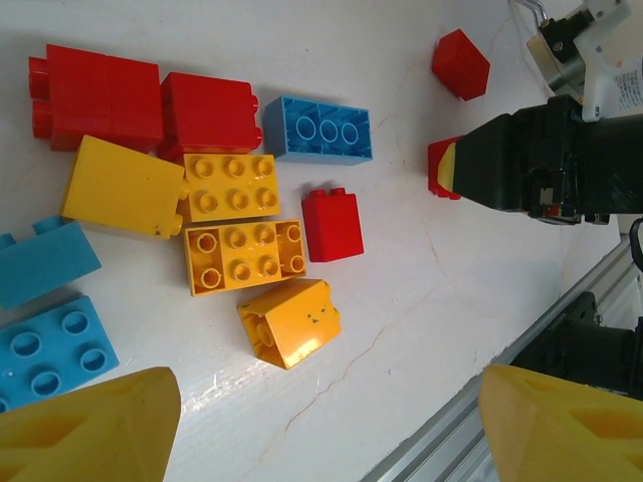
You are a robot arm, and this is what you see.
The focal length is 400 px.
Prompt: distance left right from fingers to the tipped yellow brick? [centimetres] Return JSON. Positive means right.
Response: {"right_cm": -1.8}

Prompt: How far to go forward till I'm level with the tipped yellow brick? [centimetres] Return JSON.
Response: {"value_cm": 8.8}

